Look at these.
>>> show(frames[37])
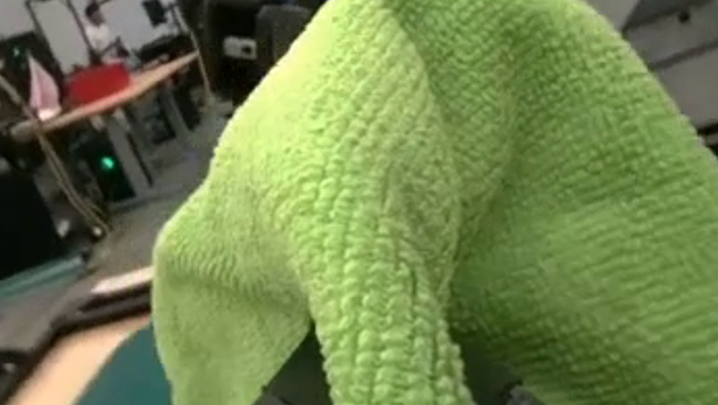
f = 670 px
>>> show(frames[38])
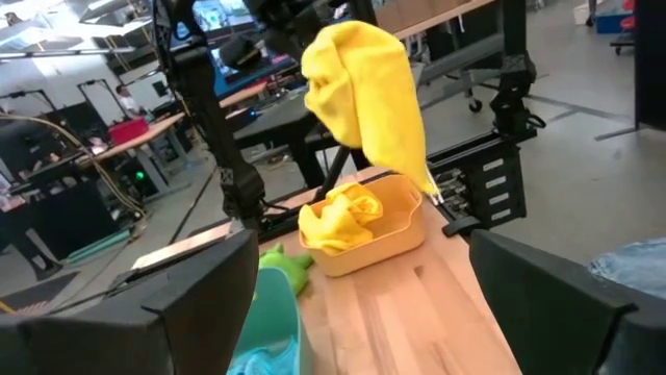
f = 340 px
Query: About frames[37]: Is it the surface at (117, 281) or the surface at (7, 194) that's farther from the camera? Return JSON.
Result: {"result": "surface at (7, 194)"}
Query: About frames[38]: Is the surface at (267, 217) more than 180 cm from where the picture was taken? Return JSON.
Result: {"result": false}
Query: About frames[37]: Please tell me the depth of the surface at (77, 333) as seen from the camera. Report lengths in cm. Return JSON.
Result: {"result_cm": 93.6}
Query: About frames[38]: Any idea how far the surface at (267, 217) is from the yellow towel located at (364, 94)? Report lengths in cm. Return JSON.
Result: {"result_cm": 48.0}
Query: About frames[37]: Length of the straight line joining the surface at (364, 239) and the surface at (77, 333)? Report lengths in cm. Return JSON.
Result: {"result_cm": 96.1}
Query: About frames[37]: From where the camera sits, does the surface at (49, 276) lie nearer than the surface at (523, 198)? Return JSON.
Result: {"result": false}
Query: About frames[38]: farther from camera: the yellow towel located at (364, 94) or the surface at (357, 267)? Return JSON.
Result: {"result": "surface at (357, 267)"}
